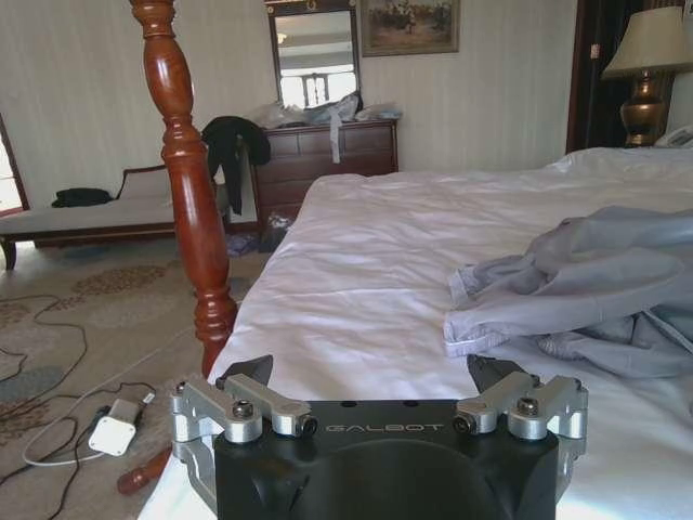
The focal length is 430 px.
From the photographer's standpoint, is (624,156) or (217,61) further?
(217,61)

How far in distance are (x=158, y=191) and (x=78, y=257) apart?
2.763ft

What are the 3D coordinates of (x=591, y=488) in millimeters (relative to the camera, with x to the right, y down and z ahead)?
(158, 145, 275)

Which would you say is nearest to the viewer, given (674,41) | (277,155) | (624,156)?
(624,156)

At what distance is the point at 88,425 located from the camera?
4.474 ft

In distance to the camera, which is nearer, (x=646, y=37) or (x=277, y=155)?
(x=646, y=37)

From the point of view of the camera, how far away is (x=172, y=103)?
78.8cm

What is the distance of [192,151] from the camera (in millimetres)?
823

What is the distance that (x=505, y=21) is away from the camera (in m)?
3.521

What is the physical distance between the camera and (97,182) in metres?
3.843

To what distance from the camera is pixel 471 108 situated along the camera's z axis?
3727 millimetres

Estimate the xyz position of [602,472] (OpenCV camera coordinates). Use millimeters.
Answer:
(171, 140, 285)

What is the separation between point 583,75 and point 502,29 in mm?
772

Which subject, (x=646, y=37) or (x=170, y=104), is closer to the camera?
(x=170, y=104)

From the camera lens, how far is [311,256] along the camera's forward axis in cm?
76.5

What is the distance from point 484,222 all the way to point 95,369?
5.275 ft

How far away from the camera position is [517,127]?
3783mm

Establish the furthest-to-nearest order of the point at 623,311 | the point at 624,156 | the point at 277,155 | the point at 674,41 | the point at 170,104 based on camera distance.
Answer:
the point at 277,155 → the point at 674,41 → the point at 624,156 → the point at 170,104 → the point at 623,311

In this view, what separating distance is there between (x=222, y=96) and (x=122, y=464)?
3199mm

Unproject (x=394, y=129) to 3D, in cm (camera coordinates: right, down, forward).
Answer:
(35.4, -105.0, 328.9)

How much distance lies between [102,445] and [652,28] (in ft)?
10.288

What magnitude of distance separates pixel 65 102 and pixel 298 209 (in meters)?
2.259

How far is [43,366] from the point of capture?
1.760 meters
